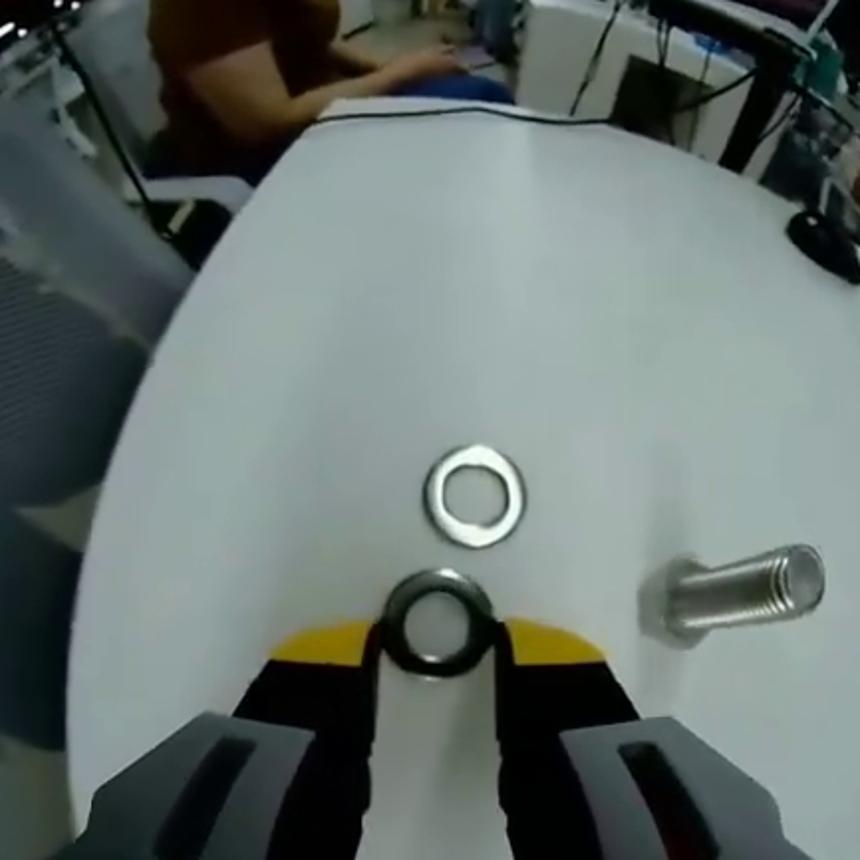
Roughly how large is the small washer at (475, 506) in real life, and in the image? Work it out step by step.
Actual size ≈ 3.6 cm
Edges: (475, 445), (475, 547)
Size in pixels = 547 − 445 = 102 px
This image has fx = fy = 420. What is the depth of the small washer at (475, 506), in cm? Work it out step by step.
Distance = focal length × actual size / size in pixels = 420 × 3.6 / 102 = 14.8 cm
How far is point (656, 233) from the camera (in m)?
0.21
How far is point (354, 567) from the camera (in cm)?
13.5
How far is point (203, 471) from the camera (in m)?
0.15
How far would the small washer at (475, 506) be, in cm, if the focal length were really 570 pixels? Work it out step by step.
Distance = focal length × actual size / size in pixels = 570 × 3.6 / 102 = 20.1 cm
